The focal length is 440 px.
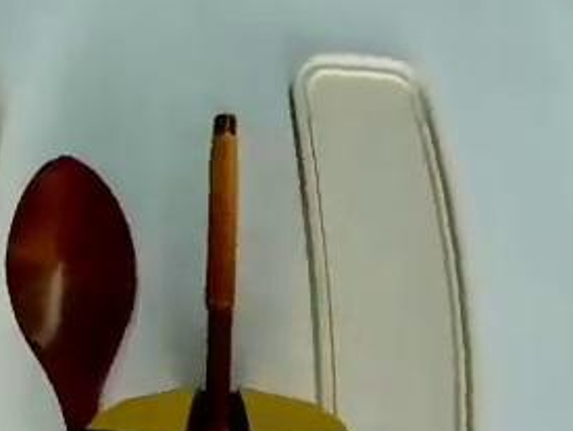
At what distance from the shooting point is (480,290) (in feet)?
0.493

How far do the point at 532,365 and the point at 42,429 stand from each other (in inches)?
6.85

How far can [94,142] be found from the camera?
0.136 metres

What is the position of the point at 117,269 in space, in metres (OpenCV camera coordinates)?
(-0.047, 0.016, 0.115)

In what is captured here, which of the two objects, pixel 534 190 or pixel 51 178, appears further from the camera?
pixel 534 190

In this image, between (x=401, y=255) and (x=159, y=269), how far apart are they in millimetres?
80

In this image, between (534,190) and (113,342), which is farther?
(534,190)

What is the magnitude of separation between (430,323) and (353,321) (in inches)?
1.13

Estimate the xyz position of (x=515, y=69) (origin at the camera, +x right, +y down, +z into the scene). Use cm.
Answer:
(11.7, -7.0, 19.0)

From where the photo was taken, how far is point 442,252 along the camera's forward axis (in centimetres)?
15.1

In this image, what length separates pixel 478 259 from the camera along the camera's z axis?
0.154m

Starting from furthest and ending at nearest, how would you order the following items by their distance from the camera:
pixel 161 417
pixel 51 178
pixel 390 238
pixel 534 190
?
pixel 534 190 > pixel 390 238 > pixel 51 178 > pixel 161 417

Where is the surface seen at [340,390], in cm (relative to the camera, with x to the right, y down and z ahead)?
(1.8, 5.5, 13.0)

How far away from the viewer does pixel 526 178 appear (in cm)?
17.1

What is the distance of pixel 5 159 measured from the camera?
0.418ft

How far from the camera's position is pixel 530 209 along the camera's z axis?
0.166 meters

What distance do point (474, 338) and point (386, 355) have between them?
0.035 m

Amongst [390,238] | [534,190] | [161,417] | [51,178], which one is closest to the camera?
[161,417]

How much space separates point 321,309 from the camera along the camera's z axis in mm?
136

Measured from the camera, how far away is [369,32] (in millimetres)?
175

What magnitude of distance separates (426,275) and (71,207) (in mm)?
116

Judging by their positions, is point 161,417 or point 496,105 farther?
point 496,105

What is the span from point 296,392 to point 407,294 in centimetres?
4.9
